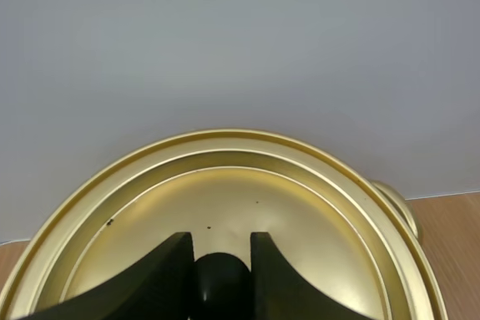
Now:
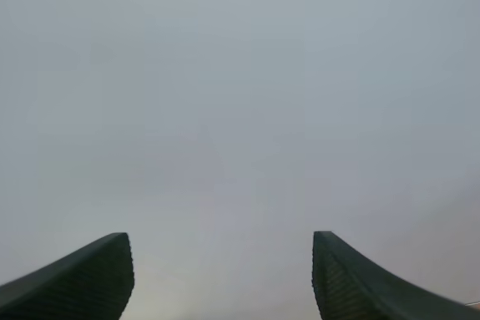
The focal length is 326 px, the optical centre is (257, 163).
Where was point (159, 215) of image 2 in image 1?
out of view
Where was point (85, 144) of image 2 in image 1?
out of view
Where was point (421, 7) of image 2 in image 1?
out of view
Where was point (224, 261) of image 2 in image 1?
[374, 35]
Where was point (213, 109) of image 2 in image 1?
out of view
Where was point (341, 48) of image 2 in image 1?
out of view
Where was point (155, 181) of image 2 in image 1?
out of view
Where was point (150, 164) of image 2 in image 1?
out of view
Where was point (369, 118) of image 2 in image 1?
out of view
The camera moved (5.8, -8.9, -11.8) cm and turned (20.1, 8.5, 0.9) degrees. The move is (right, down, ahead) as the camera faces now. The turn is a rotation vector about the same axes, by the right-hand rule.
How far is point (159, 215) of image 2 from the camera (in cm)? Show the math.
In image 1: out of view, so can't triangulate
Depth by eye ≈ 24.0 cm
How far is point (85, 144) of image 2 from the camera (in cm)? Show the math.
In image 1: out of view, so can't triangulate
Depth by eye ≈ 19.6 cm
